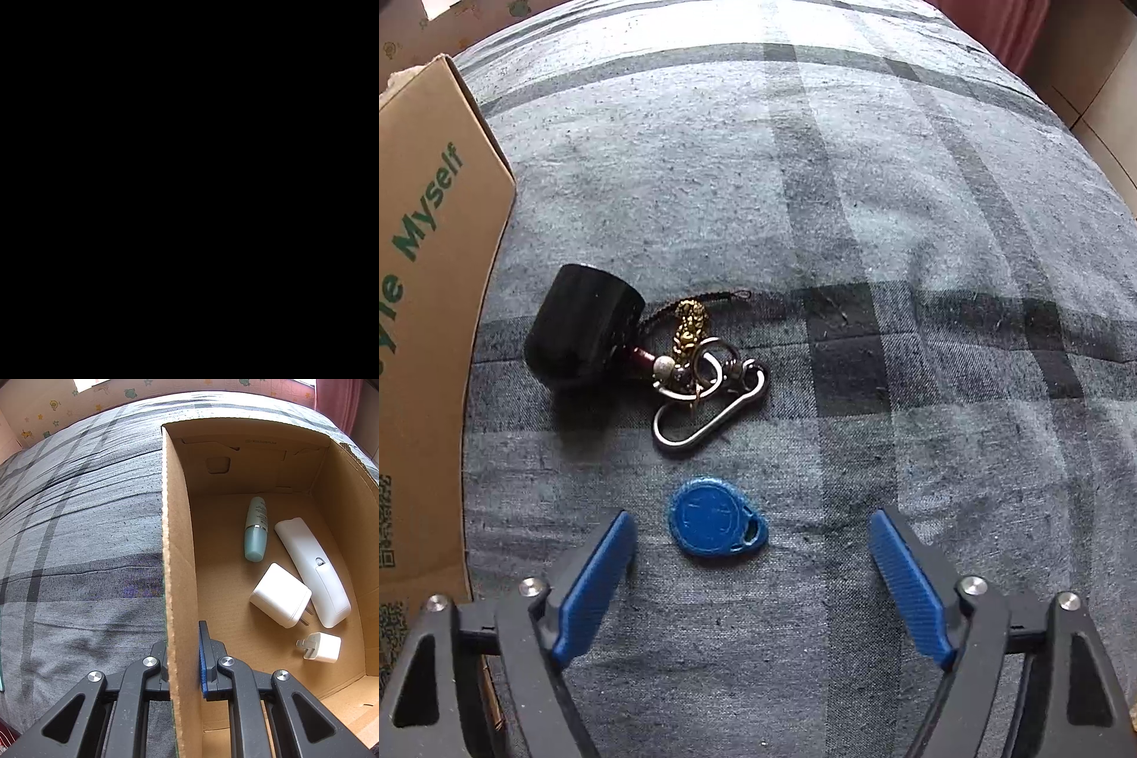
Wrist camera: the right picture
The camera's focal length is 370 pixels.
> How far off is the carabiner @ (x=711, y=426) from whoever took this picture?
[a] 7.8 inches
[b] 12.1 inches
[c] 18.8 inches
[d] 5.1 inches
[d] 5.1 inches
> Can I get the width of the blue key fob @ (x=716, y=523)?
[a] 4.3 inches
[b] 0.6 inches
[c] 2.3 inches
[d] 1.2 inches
[d] 1.2 inches
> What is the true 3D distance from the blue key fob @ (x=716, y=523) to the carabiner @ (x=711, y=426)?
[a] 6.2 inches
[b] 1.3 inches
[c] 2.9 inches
[b] 1.3 inches
